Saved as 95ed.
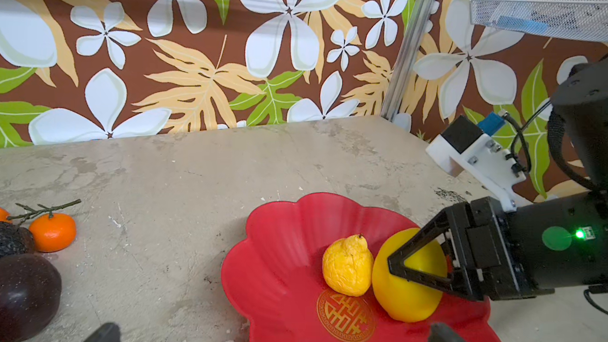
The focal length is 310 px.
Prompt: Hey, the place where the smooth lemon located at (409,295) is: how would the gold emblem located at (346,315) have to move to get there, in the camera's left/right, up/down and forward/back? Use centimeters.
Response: 5.3 centimetres right, 2.8 centimetres up, 2.6 centimetres back

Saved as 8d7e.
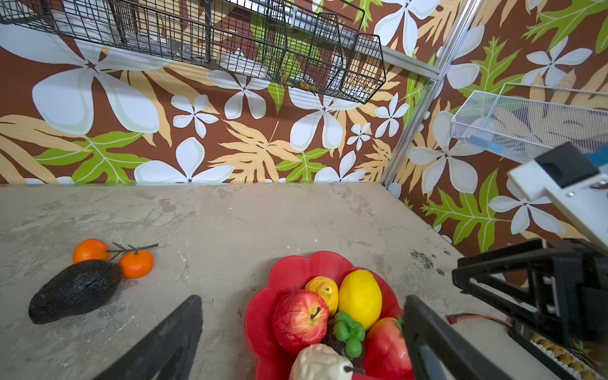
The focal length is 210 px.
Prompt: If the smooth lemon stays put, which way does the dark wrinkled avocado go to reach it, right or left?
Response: right

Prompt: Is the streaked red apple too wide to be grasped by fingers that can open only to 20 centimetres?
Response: nope

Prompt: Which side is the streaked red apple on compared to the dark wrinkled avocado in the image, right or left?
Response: right

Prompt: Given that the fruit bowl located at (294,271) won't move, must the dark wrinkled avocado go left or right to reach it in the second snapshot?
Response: right

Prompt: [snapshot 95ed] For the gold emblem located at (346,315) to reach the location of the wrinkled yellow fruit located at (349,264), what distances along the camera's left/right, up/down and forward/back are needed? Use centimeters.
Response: 0.4 centimetres right, 4.7 centimetres up, 0.3 centimetres forward

